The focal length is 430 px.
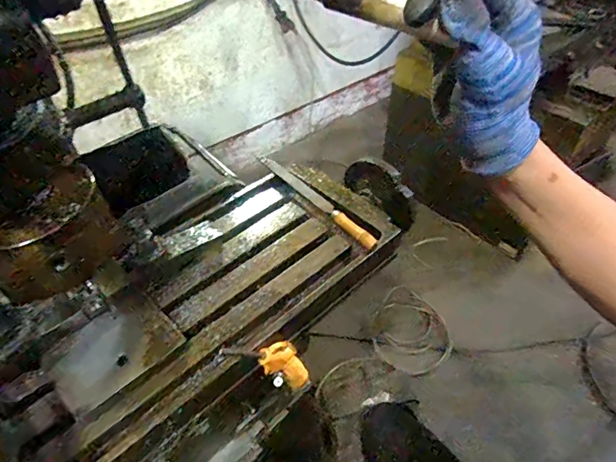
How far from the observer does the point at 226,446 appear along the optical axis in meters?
0.594

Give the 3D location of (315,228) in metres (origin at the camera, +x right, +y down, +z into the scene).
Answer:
(0.011, -0.004, 0.647)

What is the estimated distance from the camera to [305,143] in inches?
95.64

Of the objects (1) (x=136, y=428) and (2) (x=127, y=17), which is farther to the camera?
(2) (x=127, y=17)

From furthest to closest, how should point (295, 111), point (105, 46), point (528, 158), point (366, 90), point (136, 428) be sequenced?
point (366, 90) → point (295, 111) → point (105, 46) → point (136, 428) → point (528, 158)

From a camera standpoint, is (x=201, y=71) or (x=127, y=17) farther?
(x=201, y=71)

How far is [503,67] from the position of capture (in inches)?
9.39

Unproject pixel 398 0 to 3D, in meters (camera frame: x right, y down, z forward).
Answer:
(0.057, -0.145, 0.273)

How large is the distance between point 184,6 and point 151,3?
4.98 inches

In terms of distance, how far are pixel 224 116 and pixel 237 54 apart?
277 millimetres

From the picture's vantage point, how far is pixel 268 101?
6.755 feet

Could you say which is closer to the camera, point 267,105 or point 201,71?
point 201,71

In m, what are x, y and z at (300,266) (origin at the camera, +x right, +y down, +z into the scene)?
(-0.010, 0.047, 0.571)

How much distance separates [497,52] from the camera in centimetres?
23.5

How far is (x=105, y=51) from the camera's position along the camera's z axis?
1.477 meters

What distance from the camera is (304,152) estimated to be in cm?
245.8

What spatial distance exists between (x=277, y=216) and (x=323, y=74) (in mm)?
1928

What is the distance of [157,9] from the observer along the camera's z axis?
61.59 inches

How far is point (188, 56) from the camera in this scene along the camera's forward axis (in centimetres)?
173.8

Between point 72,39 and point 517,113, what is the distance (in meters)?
1.551

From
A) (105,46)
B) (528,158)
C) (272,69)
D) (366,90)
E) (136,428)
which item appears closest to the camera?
(528,158)

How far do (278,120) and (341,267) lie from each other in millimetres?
1738

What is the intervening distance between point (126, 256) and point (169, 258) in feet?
0.172
